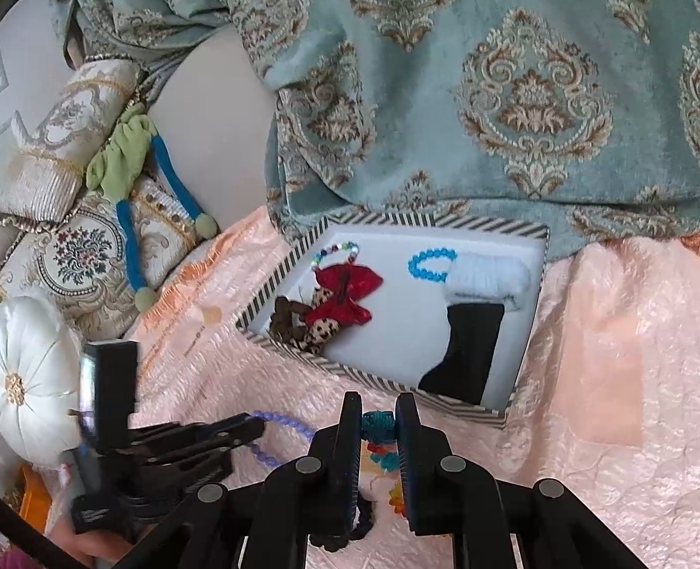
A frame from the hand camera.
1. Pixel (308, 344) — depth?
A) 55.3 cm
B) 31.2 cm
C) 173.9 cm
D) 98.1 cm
B
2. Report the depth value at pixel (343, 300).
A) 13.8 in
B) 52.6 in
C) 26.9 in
A
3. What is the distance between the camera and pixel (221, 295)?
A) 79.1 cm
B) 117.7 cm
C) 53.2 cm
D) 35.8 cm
C
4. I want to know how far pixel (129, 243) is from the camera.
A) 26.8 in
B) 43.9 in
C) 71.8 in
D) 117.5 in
A
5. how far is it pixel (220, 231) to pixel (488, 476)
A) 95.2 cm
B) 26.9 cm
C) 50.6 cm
A
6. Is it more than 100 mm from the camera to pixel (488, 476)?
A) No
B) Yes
A
